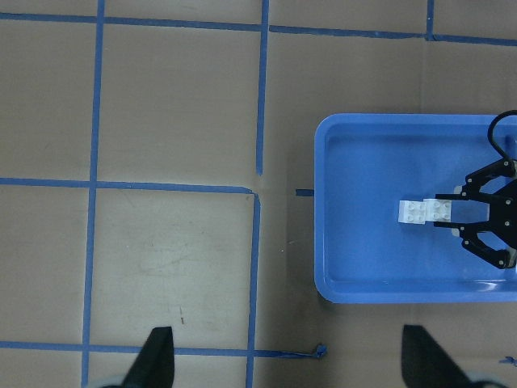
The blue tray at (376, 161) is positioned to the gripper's right.
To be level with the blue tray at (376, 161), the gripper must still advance 16.1in.
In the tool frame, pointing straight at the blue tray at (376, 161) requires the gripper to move up.
